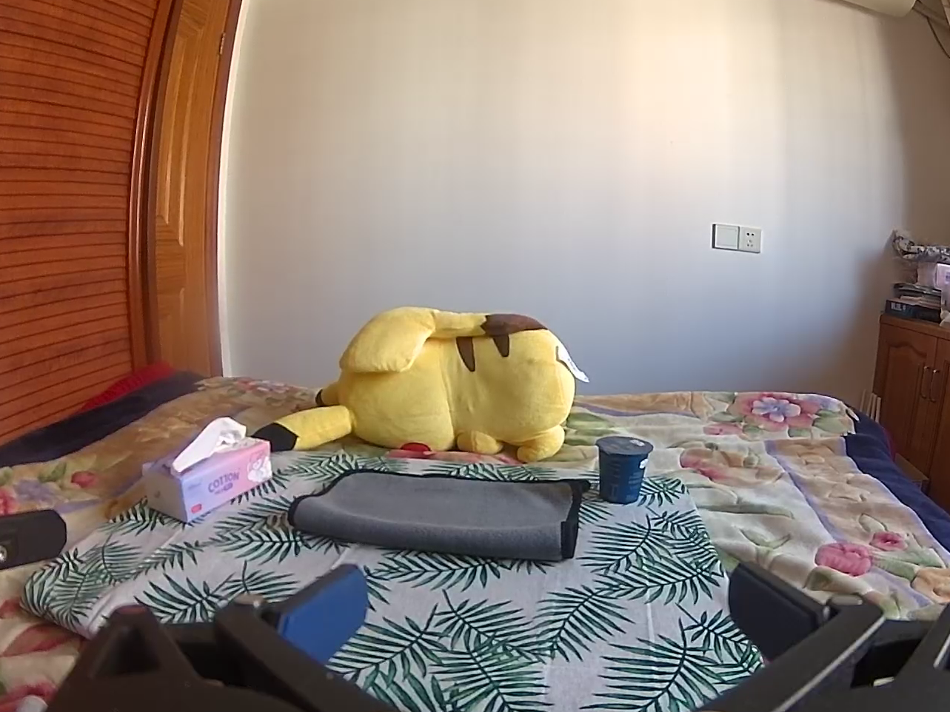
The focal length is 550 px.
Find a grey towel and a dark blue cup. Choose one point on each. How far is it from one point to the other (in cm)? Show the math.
Grey towel: at (426, 513), depth ≈ 56.8 cm
Dark blue cup: at (620, 456), depth ≈ 62.9 cm
Offset in the image plane ≈ 21.9 cm
Depth offset = 62.9 − 56.8 = 6.1 cm
Distance = √(offset in the image plane² + depth offset²) = √(21.9² + 6.1²) = 22.7 cm
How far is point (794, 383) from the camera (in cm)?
181.5
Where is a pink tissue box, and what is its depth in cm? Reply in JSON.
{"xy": [192, 492], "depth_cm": 51.4}
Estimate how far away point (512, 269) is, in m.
1.784
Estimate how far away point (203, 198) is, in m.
1.625
